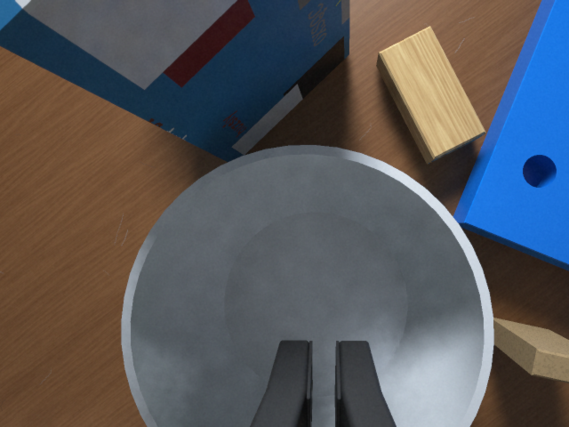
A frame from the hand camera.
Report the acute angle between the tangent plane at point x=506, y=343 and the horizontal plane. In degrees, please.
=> ~90 deg
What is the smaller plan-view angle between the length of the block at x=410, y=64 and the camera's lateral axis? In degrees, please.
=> ~63 deg
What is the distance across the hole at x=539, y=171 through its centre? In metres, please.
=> ~0.015 meters
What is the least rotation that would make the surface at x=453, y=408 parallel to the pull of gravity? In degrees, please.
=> ~7 deg
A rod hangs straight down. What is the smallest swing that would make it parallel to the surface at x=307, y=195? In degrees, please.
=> ~29 deg
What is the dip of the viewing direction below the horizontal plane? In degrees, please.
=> ~82 deg
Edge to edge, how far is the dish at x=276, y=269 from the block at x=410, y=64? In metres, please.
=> ~0.028 meters
